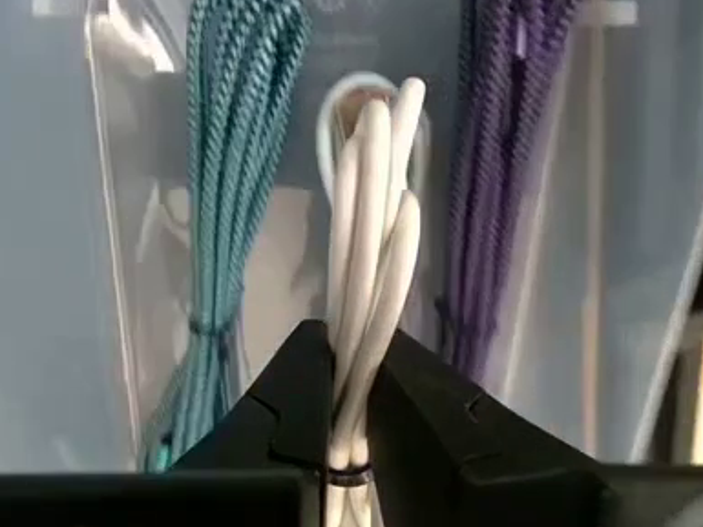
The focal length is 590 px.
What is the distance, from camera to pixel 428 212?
152 mm

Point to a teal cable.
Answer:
(230, 201)

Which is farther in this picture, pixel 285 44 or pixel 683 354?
pixel 683 354

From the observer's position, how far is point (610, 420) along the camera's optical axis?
0.186 metres

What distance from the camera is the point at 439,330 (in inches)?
6.29

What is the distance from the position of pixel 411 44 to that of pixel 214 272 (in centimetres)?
7.7

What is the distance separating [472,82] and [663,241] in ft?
0.238

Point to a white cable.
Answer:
[371,201]

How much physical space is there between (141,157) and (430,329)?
0.317ft

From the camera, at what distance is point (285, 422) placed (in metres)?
0.068

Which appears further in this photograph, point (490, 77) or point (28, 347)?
point (28, 347)

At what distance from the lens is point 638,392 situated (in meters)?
0.180

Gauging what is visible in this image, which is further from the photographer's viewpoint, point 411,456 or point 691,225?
point 691,225

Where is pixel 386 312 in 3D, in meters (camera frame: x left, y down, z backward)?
(-0.005, 0.008, -0.094)

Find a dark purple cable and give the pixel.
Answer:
(506, 183)

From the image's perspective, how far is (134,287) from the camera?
0.190 meters

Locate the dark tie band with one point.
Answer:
(349, 476)

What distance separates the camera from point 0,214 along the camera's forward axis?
179 mm

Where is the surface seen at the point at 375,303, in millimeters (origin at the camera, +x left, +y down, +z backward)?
(-4, 6, -96)

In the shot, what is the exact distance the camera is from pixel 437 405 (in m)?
0.074
